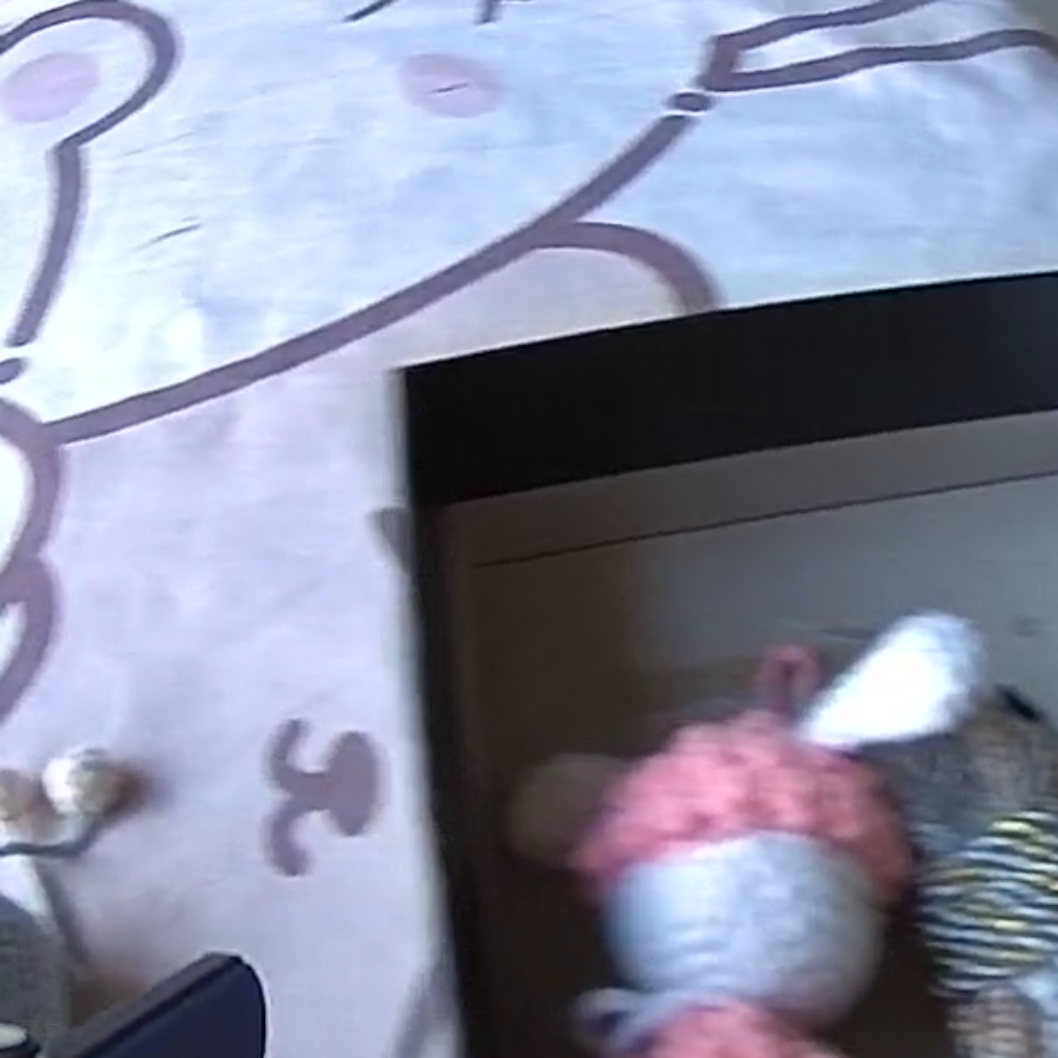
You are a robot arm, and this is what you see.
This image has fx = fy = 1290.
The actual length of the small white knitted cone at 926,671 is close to 30 millimeters.
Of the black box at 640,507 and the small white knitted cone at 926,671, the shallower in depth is the small white knitted cone.
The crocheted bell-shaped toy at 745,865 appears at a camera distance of 197 millimeters.
